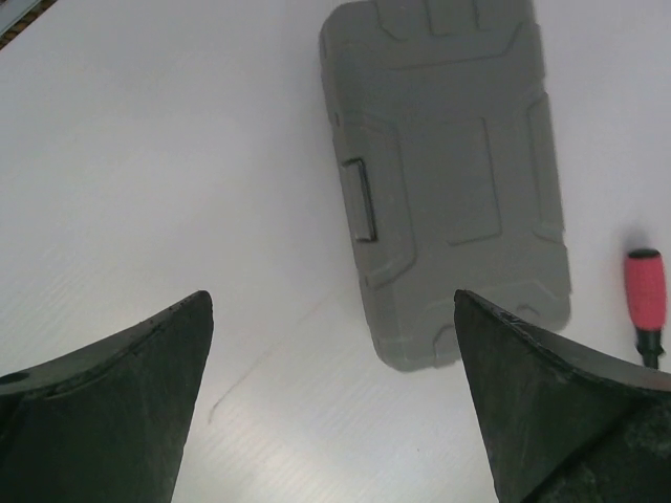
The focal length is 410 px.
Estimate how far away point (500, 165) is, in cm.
21.8
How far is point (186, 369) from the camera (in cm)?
12.3
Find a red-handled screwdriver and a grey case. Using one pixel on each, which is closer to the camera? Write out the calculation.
Red-handled screwdriver: at (644, 266), depth ≈ 27.4 cm
Grey case: at (436, 99), depth ≈ 20.9 cm
Comparison: 20.9 < 27.4
Closer: grey case
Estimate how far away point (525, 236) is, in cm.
22.4
